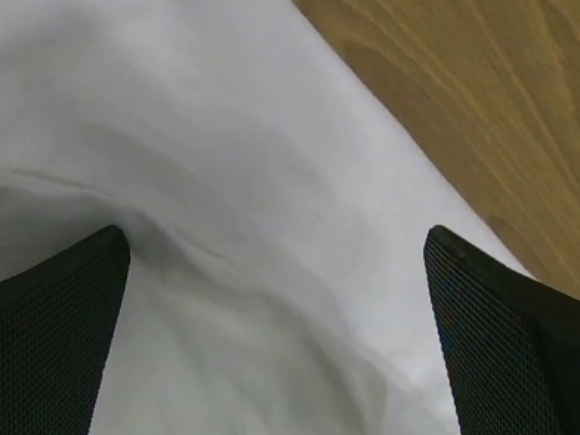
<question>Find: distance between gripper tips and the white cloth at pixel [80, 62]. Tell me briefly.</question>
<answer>65 mm from the fingertips.</answer>
